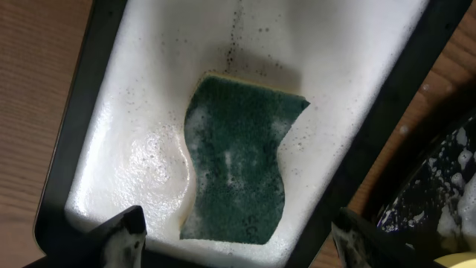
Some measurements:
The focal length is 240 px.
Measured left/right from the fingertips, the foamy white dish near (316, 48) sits 5 cm right.
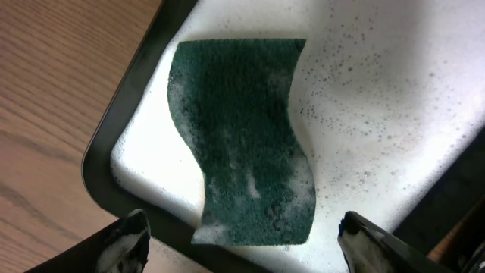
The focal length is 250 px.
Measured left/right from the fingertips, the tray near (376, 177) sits 9 cm right.
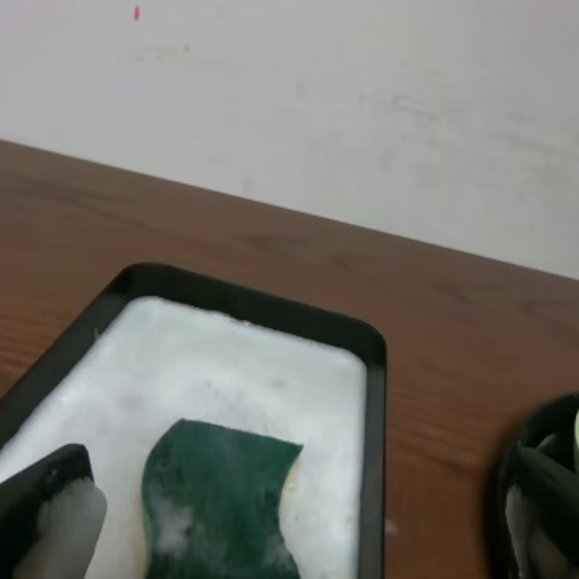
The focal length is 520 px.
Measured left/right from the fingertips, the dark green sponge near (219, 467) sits 4 cm left.
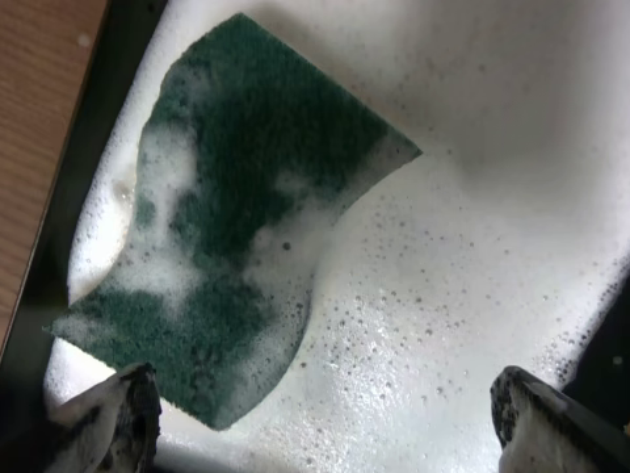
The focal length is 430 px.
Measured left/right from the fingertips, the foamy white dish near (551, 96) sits 8 cm right.
